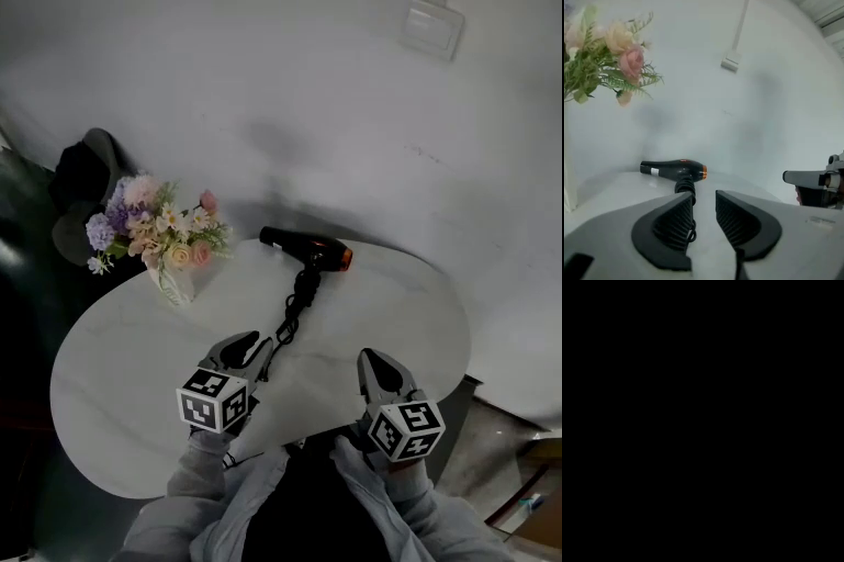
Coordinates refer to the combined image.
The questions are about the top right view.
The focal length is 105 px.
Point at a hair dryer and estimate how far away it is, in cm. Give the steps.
Pixel: (678, 168)
Endpoints: (673, 180), (673, 160)
Size in the image = 180 - 160 = 20 px
Real size ≈ 6.8 cm
Distance = focal length × real size / size in the image = 105 × 6.8 / 20 = 35.7 cm
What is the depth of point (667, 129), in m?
0.504
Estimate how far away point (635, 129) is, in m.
0.487
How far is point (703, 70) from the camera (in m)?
0.461
